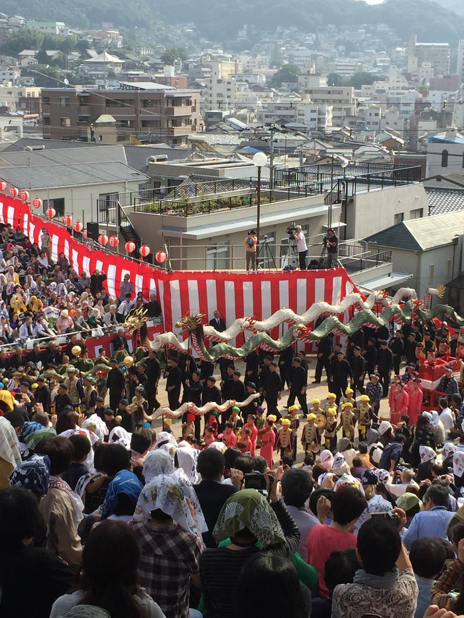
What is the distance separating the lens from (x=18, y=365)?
14086 mm

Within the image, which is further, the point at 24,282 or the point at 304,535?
the point at 24,282

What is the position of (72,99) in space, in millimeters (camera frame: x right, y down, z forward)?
(-13800, -18190, 71125)

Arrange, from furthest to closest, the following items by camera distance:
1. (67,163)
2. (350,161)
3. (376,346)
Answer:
(350,161), (67,163), (376,346)

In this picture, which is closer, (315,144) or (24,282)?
(24,282)

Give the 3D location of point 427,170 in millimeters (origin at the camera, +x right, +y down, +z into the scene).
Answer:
(13008, -9232, 54750)

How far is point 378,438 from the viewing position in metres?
11.5

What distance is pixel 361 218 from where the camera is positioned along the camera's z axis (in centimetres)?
3145

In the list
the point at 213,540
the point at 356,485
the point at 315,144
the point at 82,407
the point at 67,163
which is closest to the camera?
the point at 213,540

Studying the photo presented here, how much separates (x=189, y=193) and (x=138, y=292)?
8.41 meters

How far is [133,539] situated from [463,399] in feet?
34.9

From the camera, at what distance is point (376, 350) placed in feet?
55.3

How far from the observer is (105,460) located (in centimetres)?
576

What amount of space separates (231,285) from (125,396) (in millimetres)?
4199

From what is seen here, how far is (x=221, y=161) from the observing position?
3709 cm

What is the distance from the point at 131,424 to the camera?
11.9 m

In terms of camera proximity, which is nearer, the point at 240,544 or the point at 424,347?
the point at 240,544

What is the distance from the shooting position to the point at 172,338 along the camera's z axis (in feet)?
50.3

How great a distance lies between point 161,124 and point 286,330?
59447 millimetres

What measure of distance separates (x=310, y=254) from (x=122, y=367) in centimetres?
1445

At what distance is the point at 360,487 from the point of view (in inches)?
274

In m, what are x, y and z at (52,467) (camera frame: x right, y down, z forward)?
(-1.18, 1.05, 5.40)

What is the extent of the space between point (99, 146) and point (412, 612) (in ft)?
126
